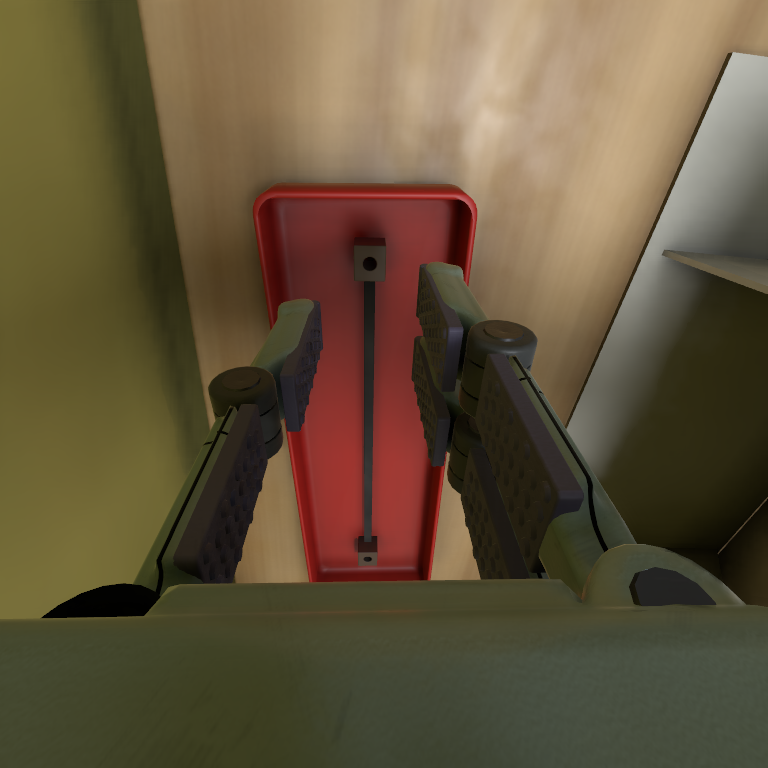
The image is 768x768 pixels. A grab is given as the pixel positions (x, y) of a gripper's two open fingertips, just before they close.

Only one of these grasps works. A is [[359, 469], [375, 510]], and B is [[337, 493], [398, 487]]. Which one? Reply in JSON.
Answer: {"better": "B", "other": "too_narrow"}

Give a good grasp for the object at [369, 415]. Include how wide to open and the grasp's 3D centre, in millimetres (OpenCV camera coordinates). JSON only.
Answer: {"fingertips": [[349, 443], [387, 443]], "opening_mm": 27, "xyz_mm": [-11, 42, 292]}

